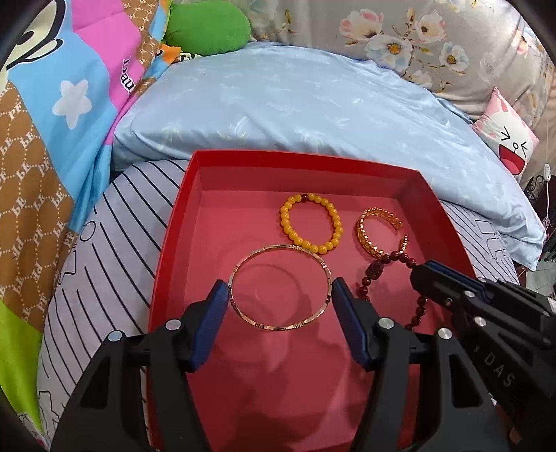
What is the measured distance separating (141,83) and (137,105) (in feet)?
0.269

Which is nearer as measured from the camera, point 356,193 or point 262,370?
point 262,370

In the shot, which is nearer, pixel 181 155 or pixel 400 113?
pixel 181 155

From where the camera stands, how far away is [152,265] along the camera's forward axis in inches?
6.02

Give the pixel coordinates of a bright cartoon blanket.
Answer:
[52,138]

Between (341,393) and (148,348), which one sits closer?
(148,348)

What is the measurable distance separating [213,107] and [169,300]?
9.58 inches

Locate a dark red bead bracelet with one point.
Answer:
(374, 271)

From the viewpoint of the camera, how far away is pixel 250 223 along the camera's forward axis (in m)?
0.188

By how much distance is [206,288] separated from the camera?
0.148 m

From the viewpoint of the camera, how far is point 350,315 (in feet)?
0.275

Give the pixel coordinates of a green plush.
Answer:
[208, 27]

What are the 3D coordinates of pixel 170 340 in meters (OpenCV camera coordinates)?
(-0.040, 0.042, 0.064)

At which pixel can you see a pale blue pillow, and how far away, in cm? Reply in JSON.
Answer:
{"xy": [312, 104], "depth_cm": 29.3}

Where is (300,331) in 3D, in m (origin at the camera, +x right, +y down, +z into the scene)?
(0.016, 0.074, 0.137)

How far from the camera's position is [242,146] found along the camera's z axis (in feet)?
0.726

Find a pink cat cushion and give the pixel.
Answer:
(511, 142)

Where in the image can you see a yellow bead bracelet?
[286, 216]

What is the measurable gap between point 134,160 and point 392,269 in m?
0.332

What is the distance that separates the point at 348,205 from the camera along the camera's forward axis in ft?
0.702

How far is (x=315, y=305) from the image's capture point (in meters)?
0.151

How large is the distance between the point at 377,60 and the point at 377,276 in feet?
3.281

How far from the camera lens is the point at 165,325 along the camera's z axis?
0.235 ft
